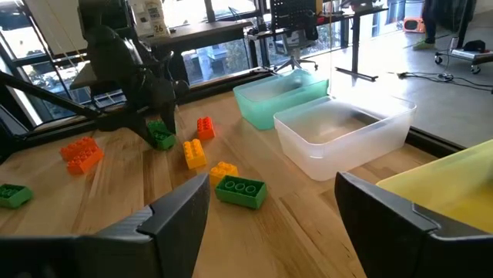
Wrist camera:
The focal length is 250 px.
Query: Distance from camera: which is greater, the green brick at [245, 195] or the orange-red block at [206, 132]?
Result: the orange-red block
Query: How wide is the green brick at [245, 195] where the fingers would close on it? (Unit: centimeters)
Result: 3.7 centimeters
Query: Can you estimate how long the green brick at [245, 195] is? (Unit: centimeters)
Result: 6.9 centimeters
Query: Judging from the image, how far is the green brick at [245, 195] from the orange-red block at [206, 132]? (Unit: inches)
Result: 9.1 inches
